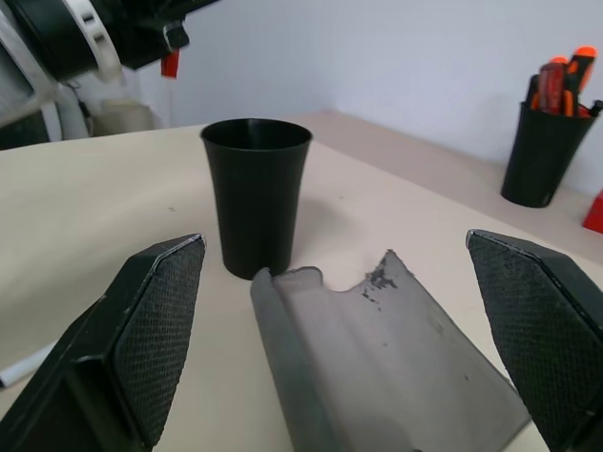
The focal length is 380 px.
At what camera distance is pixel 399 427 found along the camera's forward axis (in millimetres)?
194

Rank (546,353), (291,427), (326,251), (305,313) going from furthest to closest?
(326,251) > (305,313) > (291,427) > (546,353)

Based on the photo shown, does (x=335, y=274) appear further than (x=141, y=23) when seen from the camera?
Yes

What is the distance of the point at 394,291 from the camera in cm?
26.5

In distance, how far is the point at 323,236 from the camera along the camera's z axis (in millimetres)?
364

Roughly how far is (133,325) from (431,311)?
213 millimetres

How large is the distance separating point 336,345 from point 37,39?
0.230 metres

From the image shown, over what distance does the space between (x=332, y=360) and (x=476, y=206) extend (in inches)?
12.16

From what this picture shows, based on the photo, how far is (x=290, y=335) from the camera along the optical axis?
212mm

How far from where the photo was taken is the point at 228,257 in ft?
0.977

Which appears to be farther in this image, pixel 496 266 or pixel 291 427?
pixel 291 427

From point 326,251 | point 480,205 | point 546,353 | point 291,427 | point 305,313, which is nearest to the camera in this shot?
point 546,353

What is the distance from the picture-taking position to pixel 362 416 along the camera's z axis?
19.8 centimetres

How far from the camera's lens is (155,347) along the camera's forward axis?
69 millimetres

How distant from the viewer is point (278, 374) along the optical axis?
0.211 m

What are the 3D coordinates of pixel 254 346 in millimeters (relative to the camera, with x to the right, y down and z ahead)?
(-30, 78, 243)

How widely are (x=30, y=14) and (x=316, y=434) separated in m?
0.230

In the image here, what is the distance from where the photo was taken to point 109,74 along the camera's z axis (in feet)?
0.653

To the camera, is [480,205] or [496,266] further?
[480,205]

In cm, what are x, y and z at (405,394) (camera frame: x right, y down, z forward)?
(5.9, 9.6, 21.4)

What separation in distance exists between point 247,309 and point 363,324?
0.083 m

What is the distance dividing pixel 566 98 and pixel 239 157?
1.252ft

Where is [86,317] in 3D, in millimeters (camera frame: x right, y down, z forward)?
(-37, 16, 63)
